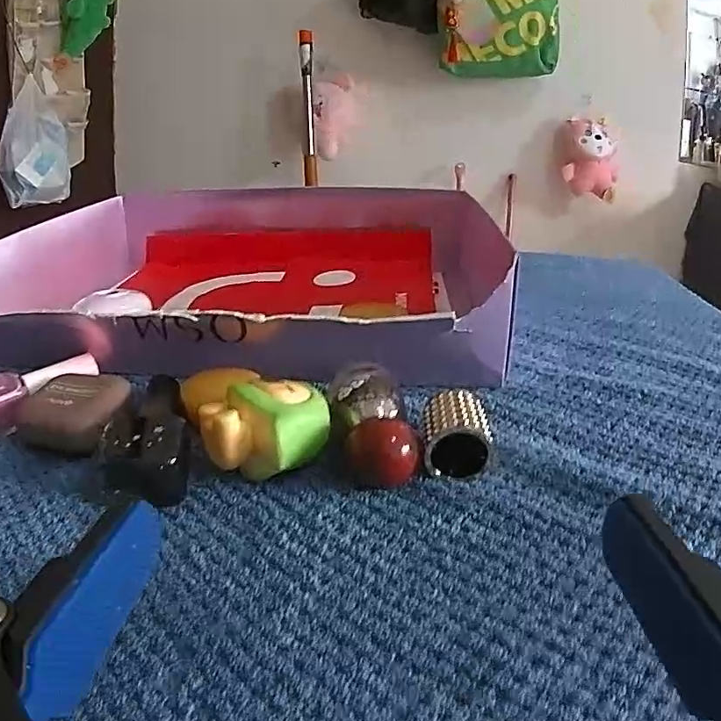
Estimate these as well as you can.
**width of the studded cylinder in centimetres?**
2.4

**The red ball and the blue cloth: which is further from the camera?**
red ball

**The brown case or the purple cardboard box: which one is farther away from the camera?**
purple cardboard box

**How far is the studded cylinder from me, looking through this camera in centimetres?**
18.8

